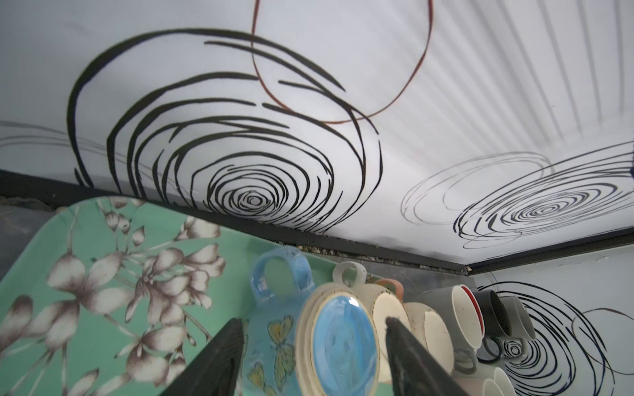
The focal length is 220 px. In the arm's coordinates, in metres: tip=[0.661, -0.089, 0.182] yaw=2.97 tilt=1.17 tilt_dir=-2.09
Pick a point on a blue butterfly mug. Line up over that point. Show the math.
Blue butterfly mug: at (311, 340)
Where the gripper would land: (205, 342)
Gap right in the image ≈ 0.036 m
Gap up in the image ≈ -0.003 m
Image right, in the arm's axes = (cos(yaw), sin(yaw)) = (cos(2.97), sin(2.97)) = (-0.985, 0.171)
Image up, in the arm's axes = (-sin(yaw), cos(yaw)) = (-0.171, -0.985)
Move = gap right * image right + gap up * image up = 0.036 * (-0.985, 0.171) + (-0.003) * (-0.171, -0.985) = (-0.035, 0.009) m
New position = tip + move = (0.661, -0.089) + (-0.035, 0.009) = (0.626, -0.080) m
Distance to move = sqrt((-0.035)^2 + 0.009^2) = 0.036 m
Lined up before the move (within 0.02 m)? 0.036 >= 0.02, so no
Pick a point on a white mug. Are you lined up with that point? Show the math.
White mug: at (452, 303)
Where the gripper would land: (205, 342)
Gap right in the image ≈ 0.305 m
Gap up in the image ≈ 0.048 m
Image right, in the arm's axes = (cos(yaw), sin(yaw)) = (cos(2.97), sin(2.97)) = (-0.985, 0.171)
Image up, in the arm's axes = (-sin(yaw), cos(yaw)) = (-0.171, -0.985)
Move = gap right * image right + gap up * image up = 0.305 * (-0.985, 0.171) + 0.048 * (-0.171, -0.985) = (-0.309, 0.005) m
New position = tip + move = (0.661, -0.089) + (-0.309, 0.005) = (0.352, -0.084) m
Distance to move = sqrt((-0.309)^2 + 0.005^2) = 0.309 m
Lined up (within 0.02 m)? 0.309 >= 0.02, so no
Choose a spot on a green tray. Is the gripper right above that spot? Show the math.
Green tray: at (87, 264)
Where the gripper would land: (205, 342)
Gap right in the image ≈ -0.103 m
Gap up in the image ≈ 0.047 m
Image right, in the arm's axes = (cos(yaw), sin(yaw)) = (cos(2.97), sin(2.97)) = (-0.985, 0.171)
Image up, in the arm's axes = (-sin(yaw), cos(yaw)) = (-0.171, -0.985)
Move = gap right * image right + gap up * image up = -0.103 * (-0.985, 0.171) + 0.047 * (-0.171, -0.985) = (0.093, -0.064) m
New position = tip + move = (0.661, -0.089) + (0.093, -0.064) = (0.754, -0.153) m
Distance to move = sqrt(0.093^2 + (-0.064)^2) = 0.113 m
Lined up (within 0.02 m)? 0.113 >= 0.02, so no
